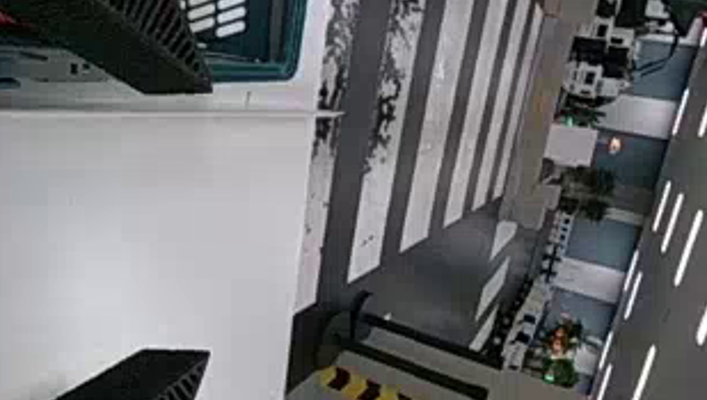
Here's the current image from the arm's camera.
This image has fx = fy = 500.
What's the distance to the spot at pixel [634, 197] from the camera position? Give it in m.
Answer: 13.372 m
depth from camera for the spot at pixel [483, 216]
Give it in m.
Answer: 5.663 m
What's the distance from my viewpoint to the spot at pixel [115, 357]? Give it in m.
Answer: 0.475 m
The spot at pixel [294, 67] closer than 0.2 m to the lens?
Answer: no
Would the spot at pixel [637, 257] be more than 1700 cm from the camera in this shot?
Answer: no
